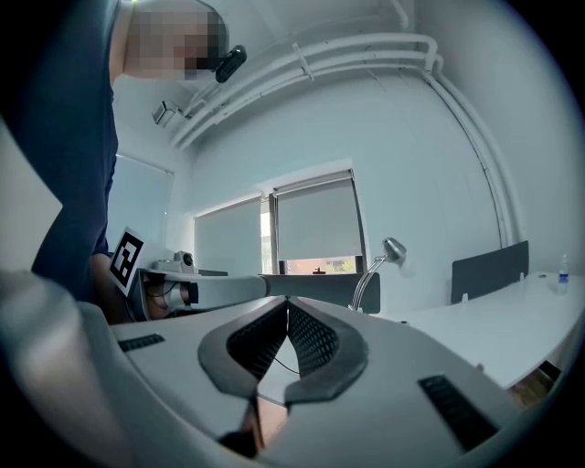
Estimate the distance between the camera and the spot at pixel (x=290, y=211). Answer in inches. Round it. Just the number.
48
Estimate the distance between the camera and the spot at pixel (x=323, y=134). Answer in inches. Round it. Just the number.
39
How far back from the lens is the spot at pixel (x=349, y=165), in inches? Round it. Just the number.
38
